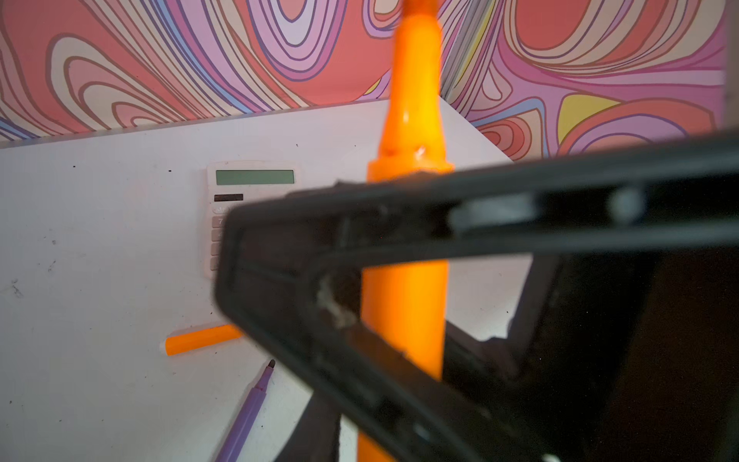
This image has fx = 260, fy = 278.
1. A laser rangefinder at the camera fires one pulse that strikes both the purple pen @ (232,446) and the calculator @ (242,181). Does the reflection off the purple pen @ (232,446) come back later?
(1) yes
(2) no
2
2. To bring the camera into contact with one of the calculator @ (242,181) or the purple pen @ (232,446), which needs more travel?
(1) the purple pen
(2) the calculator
2
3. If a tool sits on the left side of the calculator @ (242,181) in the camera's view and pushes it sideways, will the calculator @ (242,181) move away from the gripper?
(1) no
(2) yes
1
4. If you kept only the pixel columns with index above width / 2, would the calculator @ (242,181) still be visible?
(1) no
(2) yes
1
